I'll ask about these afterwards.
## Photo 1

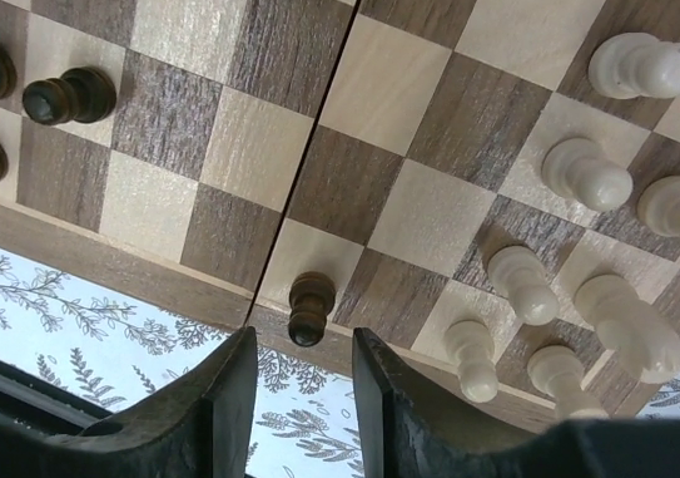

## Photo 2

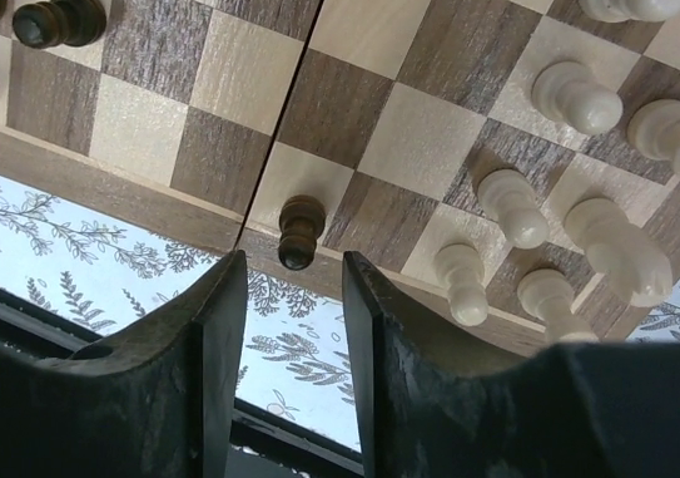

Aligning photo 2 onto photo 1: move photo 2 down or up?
down

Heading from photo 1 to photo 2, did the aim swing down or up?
down

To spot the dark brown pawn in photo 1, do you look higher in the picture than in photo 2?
no

